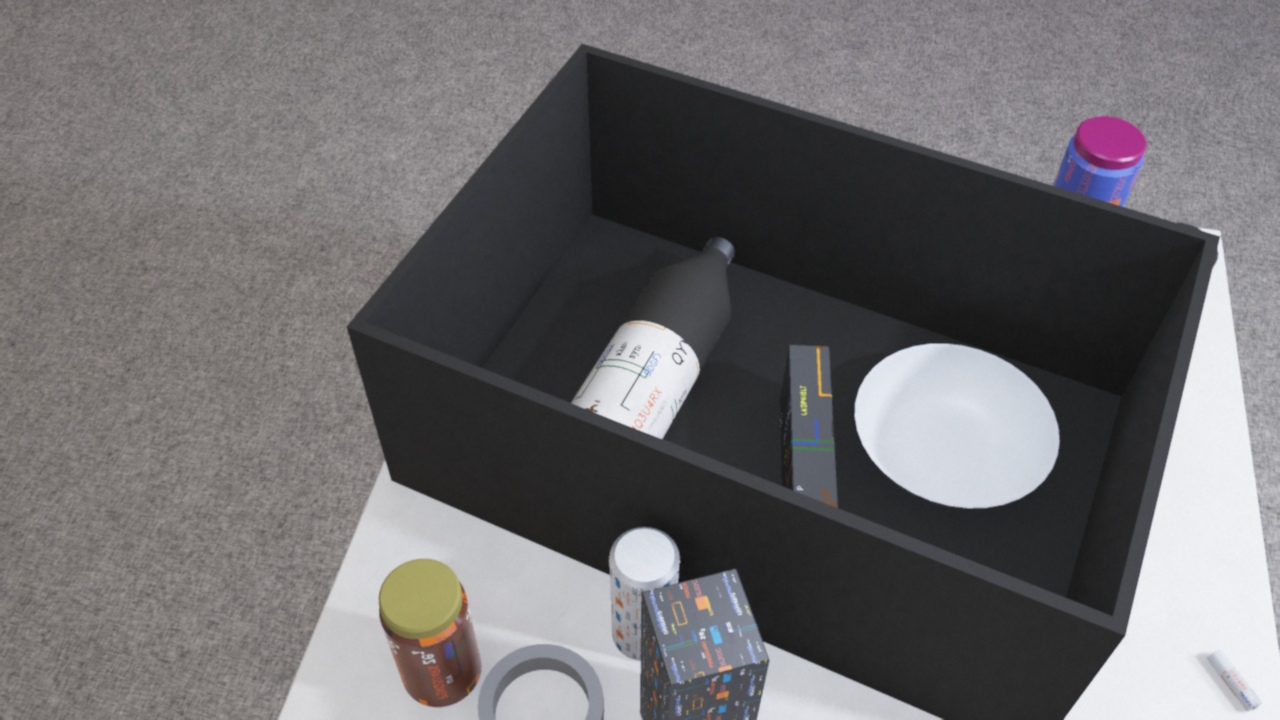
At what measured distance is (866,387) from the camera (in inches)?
43.64

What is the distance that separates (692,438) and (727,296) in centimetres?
14.4

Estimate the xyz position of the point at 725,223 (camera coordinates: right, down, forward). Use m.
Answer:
(0.089, -0.141, 1.224)

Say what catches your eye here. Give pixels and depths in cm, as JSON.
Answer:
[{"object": "box", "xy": [701, 651], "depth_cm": 76.7}, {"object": "bottle", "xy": [662, 343], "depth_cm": 108.1}]

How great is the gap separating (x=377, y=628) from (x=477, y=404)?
23.0 centimetres

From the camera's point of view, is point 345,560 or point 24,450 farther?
point 24,450

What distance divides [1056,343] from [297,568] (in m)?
1.164

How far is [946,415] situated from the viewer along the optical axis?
44.64 inches

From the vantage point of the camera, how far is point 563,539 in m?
1.022

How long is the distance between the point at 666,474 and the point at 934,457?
347 millimetres

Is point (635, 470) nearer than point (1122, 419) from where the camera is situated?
Yes

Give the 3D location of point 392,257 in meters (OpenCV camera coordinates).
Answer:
(-0.457, -0.189, 2.181)

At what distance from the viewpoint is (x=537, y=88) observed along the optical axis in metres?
2.489

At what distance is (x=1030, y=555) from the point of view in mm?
1044

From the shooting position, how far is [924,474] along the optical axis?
109.1 centimetres

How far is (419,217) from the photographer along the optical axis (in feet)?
7.372

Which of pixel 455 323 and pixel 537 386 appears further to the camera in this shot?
pixel 537 386

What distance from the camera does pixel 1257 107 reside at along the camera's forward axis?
8.083ft
